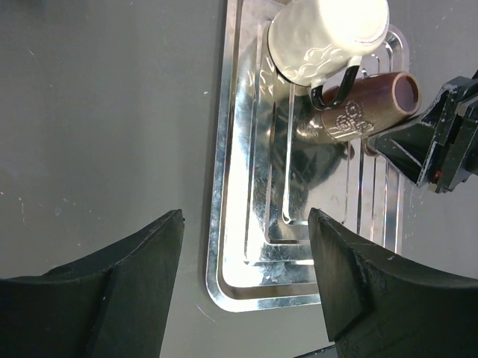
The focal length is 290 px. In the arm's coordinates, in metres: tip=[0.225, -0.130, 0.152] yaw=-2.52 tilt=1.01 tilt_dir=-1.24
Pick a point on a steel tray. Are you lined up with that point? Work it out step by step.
Steel tray: at (271, 178)
Going straight down, the gripper lands at: (185, 210)
Gap right in the image ~ 0.091 m
Gap up in the image ~ 0.033 m
Image right, in the arm's axes = (cos(yaw), sin(yaw)) = (cos(-2.52), sin(-2.52)) = (-0.813, -0.582)
Image up, in the arm's axes = (-sin(yaw), cos(yaw)) = (0.582, -0.813)
Move = gap right * image right + gap up * image up = 0.091 * (-0.813, -0.582) + 0.033 * (0.582, -0.813) = (-0.055, -0.080) m
New position = tip + move = (0.225, -0.130) + (-0.055, -0.080) = (0.170, -0.210) m
Distance to move = sqrt((-0.055)**2 + (-0.080)**2) = 0.097 m
Lined up (within 0.02 m)? 0.097 >= 0.02, so no
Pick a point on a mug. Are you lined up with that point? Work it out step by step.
Mug: at (384, 100)
Going straight down, the gripper lands at: (185, 210)
Gap right in the image ~ 0.163 m
Gap up in the image ~ 0.102 m
Image right, in the arm's axes = (cos(yaw), sin(yaw)) = (cos(-2.52), sin(-2.52)) = (-0.813, -0.582)
Image up, in the arm's axes = (-sin(yaw), cos(yaw)) = (0.582, -0.813)
Move = gap right * image right + gap up * image up = 0.163 * (-0.813, -0.582) + 0.102 * (0.582, -0.813) = (-0.073, -0.178) m
New position = tip + move = (0.225, -0.130) + (-0.073, -0.178) = (0.152, -0.308) m
Distance to move = sqrt((-0.073)**2 + (-0.178)**2) = 0.192 m
Lined up (within 0.02 m)? 0.192 >= 0.02, so no
